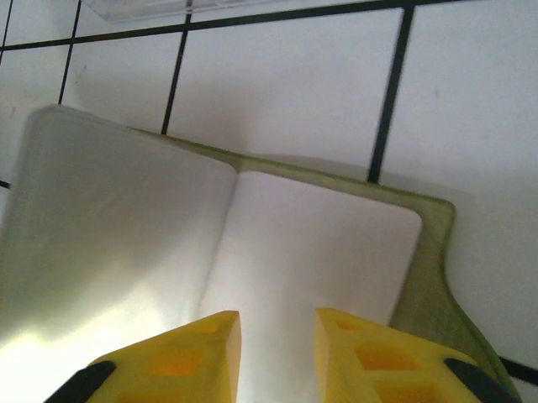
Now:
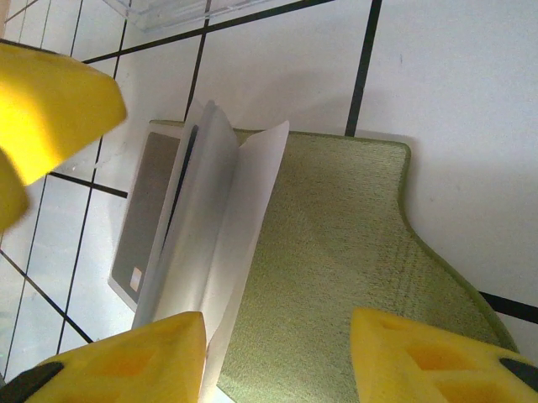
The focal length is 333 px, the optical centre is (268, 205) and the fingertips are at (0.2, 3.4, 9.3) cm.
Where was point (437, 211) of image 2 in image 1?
[483, 279]
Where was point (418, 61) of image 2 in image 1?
[459, 100]
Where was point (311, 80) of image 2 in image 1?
[322, 103]
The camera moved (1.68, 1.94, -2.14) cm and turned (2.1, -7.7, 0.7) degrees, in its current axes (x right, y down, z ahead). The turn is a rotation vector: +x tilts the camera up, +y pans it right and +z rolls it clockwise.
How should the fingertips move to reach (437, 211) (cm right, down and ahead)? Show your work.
Same point in image 1: (483, 279)
Lens distortion: small
Without the rotation = (483, 279) rotated by (-2.1, 7.7, -0.7) degrees = (557, 297)
Shift in x = 557 - 437 = 120 px
Pixels from centre = 557 - 268 = 289 px
Depth = (focal length * move right - pixels from centre * move ahead) / shift = (333 * 1.68 - 289 * (-2.14)) / 120 = (559.44 - (-618.46)) / 120 = 1177.9 / 120 = 9.8 cm
Right of the camera = (x - centre x) * depth / focal length = (437 - 268) * 9.8 / 333 = 5.0 cm
Down from the camera = (y - centre y) * depth / focal length = (211 - 205) * 9.8 / 333 = 0.2 cm
From the fingertips = (right, down, depth) - fingertips = (5.0, 0.2, 9.8) - (0.2, 3.4, 9.3) = (4.8, -3.2, 0.5) cm
Between the fingers? no
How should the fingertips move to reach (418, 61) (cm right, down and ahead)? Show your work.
Same point in image 1: (459, 100)
Lens distortion: small
Without the rotation = (459, 100) rotated by (-2.1, 7.7, -0.7) degrees = (520, 101)
Shift in x = 520 - 418 = 102 px
Pixels from centre = 520 - 268 = 252 px
Depth = (focal length * move right - pixels from centre * move ahead) / shift = (333 * 1.68 - 252 * (-2.14)) / 102 = (559.44 - (-539.28)) / 102 = 1098.72 / 102 = 10.8 cm
Right of the camera = (x - centre x) * depth / focal length = (418 - 268) * 10.8 / 333 = 4.9 cm
Down from the camera = (y - centre y) * depth / focal length = (61 - 205) * 10.8 / 333 = -4.7 cm
From the fingertips = (right, down, depth) - fingertips = (4.9, -4.7, 10.8) - (0.2, 3.4, 9.3) = (4.7, -8.1, 1.5) cm
Between the fingers? no
